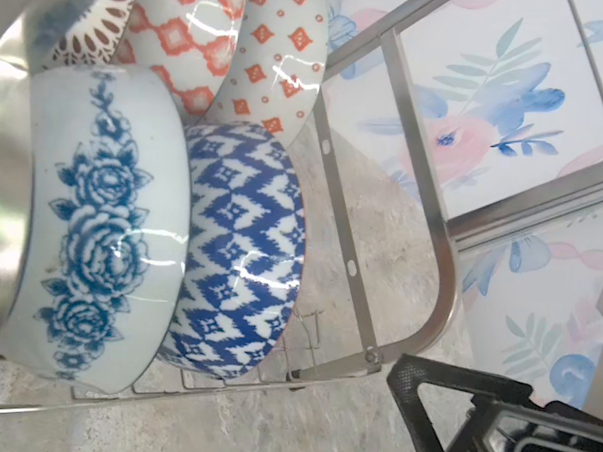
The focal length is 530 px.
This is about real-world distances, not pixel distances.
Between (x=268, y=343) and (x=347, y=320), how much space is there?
1.102 feet

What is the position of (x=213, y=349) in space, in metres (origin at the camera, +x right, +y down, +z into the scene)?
(-0.038, 0.049, 0.217)

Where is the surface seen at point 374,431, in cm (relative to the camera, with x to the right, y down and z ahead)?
(6.9, 19.1, 52.2)

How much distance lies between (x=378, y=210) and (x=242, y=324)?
517 millimetres

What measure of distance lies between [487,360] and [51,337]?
2.801ft

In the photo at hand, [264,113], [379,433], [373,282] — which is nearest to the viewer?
[264,113]

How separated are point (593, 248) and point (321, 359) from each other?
22.63 inches

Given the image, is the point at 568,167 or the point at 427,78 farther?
the point at 568,167

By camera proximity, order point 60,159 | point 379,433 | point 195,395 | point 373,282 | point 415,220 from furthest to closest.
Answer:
point 415,220 > point 373,282 > point 379,433 > point 195,395 > point 60,159

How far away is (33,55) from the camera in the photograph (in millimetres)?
129

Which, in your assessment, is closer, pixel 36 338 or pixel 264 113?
pixel 36 338

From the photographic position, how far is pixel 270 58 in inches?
11.57

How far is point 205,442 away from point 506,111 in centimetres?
56.4

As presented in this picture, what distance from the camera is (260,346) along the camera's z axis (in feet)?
0.728

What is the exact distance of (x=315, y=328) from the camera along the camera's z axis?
1.620ft

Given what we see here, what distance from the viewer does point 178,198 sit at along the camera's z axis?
0.162 metres

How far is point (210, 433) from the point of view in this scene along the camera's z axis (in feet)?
1.125

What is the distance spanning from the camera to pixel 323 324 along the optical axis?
507 millimetres

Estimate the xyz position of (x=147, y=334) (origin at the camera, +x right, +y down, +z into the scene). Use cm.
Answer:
(-5.0, 3.3, 16.3)

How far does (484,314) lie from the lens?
930mm

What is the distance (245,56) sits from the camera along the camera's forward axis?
0.293 metres

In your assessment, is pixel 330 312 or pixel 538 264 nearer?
pixel 330 312

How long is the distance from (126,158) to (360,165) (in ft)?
1.868
